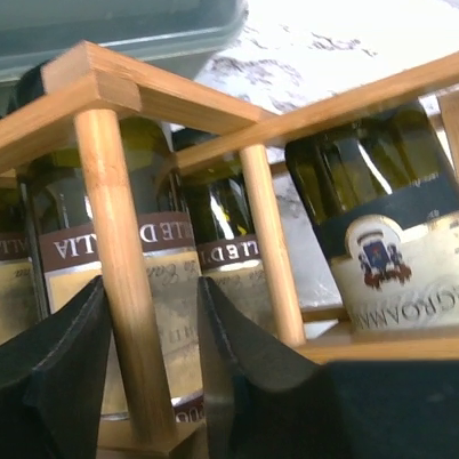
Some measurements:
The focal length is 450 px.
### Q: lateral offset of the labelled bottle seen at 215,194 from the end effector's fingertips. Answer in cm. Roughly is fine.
Right: 3 cm.

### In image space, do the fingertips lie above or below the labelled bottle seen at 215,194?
Below.

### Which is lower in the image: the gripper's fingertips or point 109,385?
Point 109,385.

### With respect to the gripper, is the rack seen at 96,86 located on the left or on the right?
Left.

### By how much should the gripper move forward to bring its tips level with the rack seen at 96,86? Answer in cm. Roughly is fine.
Around 3 cm.

